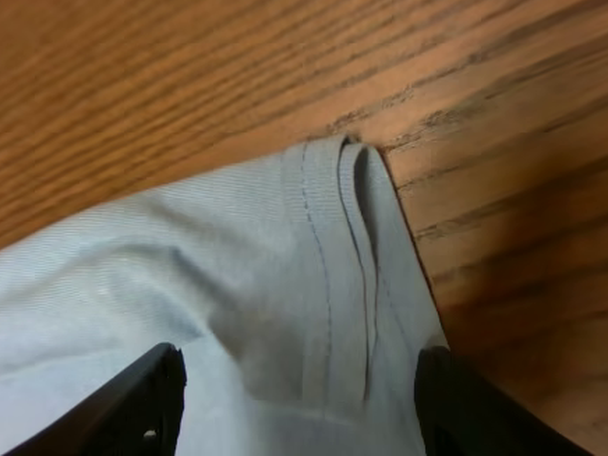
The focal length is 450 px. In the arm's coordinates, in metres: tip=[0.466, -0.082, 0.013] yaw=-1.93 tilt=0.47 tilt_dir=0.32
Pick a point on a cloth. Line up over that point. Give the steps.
Cloth: at (248, 265)
Where the gripper would land: (323, 335)
Offset right in the picture ≈ -0.020 m
Offset up in the picture ≈ 0.017 m
Picture right, in the arm's axes = (cos(yaw), sin(yaw)) = (cos(-1.93), sin(-1.93)) = (-0.352, -0.936)
Picture up, in the arm's axes = (-sin(yaw), cos(yaw)) = (0.936, -0.352)
Move = offset right * picture right + offset up * picture up = -0.020 * (-0.352, -0.936) + 0.017 * (0.936, -0.352) = (0.023, 0.013) m
Target = tip + move = (0.466, -0.082) + (0.023, 0.013) = (0.489, -0.069) m
Distance to move = sqrt(0.023^2 + 0.013^2) = 0.026 m
Lined up before moving (within 0.02 m)? 0.026 >= 0.02, so no
